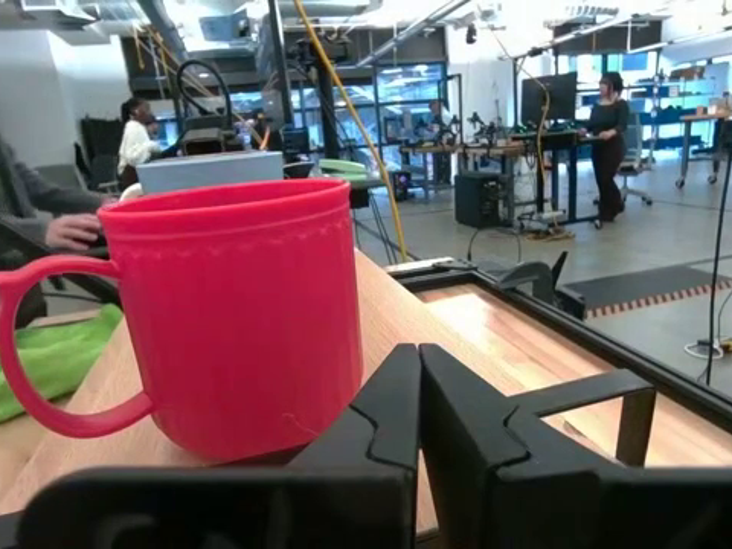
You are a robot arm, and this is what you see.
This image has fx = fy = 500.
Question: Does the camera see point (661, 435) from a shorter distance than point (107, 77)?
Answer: Yes.

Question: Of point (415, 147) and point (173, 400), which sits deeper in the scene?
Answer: Point (415, 147).

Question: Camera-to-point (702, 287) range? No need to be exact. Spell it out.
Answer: Two hundred seventy-two centimetres.

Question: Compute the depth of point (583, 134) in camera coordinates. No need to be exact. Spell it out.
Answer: Four hundred four centimetres.

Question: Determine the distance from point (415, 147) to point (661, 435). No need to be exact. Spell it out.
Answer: Four hundred eighty-nine centimetres.

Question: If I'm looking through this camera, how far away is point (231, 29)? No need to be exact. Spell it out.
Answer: Four hundred eighty-six centimetres.

